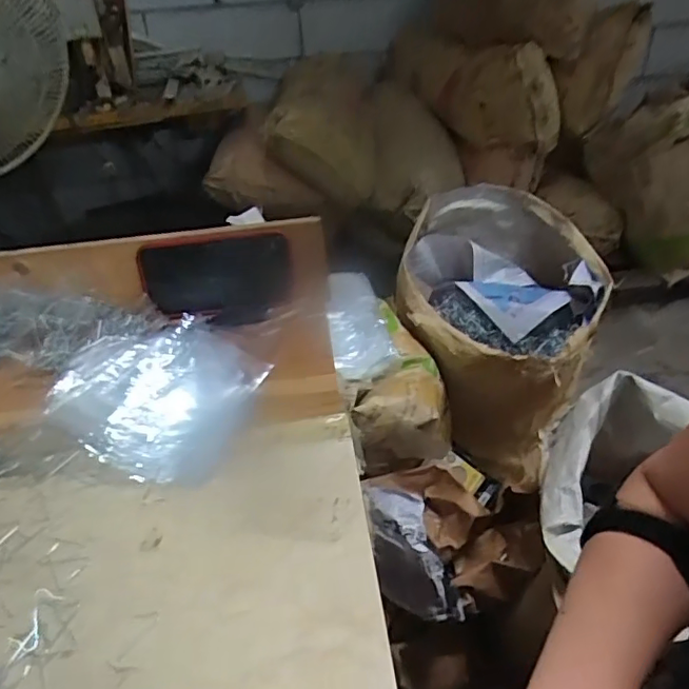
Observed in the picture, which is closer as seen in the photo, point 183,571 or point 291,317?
point 183,571

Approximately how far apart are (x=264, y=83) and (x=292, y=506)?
157.3 centimetres

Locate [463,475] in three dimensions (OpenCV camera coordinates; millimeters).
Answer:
(165, 182, 821)

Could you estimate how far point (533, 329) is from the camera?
0.830 m

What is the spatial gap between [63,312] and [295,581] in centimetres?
38.2

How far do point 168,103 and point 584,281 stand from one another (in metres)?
1.255

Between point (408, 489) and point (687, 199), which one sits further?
point (687, 199)

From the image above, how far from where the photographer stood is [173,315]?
0.605 m

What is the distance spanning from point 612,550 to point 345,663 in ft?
0.582

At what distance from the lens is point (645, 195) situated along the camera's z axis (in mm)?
1684

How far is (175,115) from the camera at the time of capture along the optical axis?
65.60 inches

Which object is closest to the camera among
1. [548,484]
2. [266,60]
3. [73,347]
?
[73,347]

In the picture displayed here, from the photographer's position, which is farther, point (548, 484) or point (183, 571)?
point (548, 484)

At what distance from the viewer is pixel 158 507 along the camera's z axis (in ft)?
1.392

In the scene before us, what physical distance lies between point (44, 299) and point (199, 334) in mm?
178

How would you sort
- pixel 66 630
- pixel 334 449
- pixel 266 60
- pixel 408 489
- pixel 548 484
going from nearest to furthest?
pixel 66 630 < pixel 334 449 < pixel 548 484 < pixel 408 489 < pixel 266 60

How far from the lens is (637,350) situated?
171.2 centimetres

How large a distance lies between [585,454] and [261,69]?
145.1 cm

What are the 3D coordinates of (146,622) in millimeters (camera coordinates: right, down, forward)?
(-118, 165, 352)

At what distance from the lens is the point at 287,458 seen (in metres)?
0.461

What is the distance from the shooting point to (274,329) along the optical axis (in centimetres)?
59.4

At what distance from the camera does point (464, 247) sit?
3.204 ft

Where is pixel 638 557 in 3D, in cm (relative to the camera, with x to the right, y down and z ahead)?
(17.6, 12.8, 35.4)
